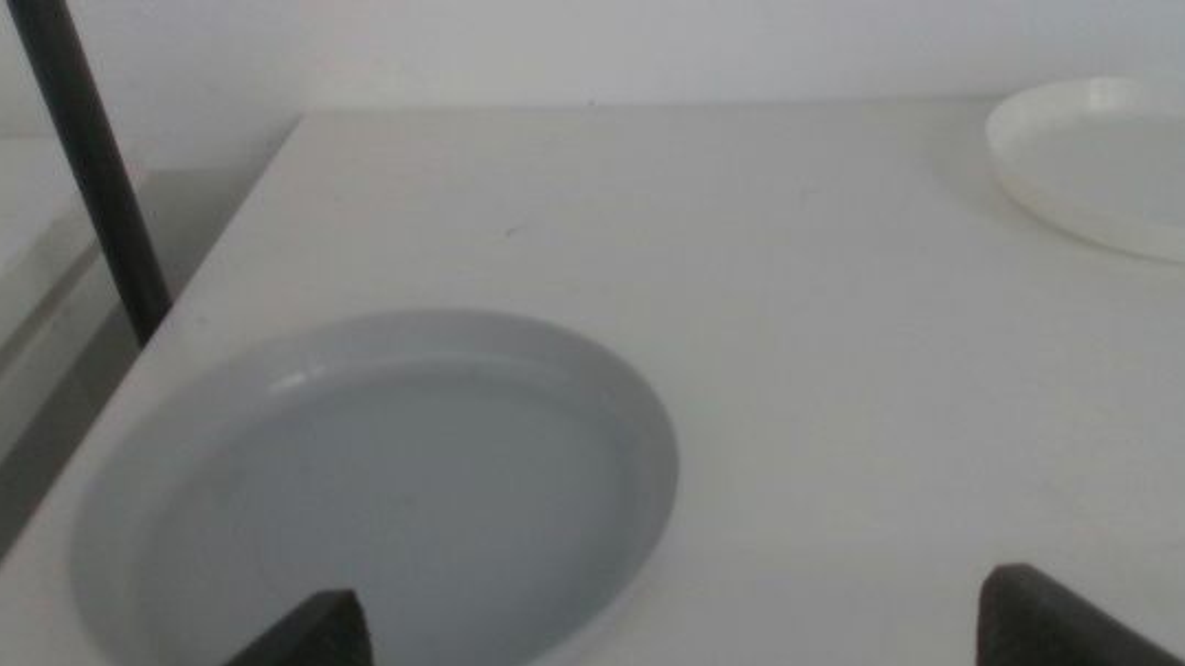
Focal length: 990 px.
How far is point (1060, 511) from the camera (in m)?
0.322
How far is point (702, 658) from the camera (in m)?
0.278
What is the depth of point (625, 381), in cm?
37.6
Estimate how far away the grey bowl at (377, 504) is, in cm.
30.7
